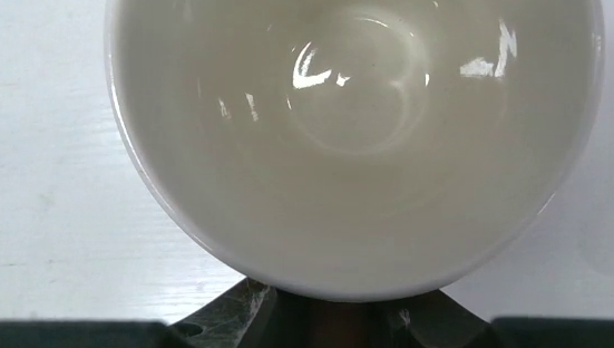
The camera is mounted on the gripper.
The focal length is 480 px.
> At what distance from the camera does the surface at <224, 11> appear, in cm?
10.0 centimetres
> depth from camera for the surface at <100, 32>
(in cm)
19.4 centimetres
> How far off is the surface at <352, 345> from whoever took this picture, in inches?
3.9 inches
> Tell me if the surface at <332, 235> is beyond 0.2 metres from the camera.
no
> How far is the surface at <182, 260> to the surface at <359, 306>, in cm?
11.9 centimetres
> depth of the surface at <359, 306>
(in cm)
9.9 centimetres
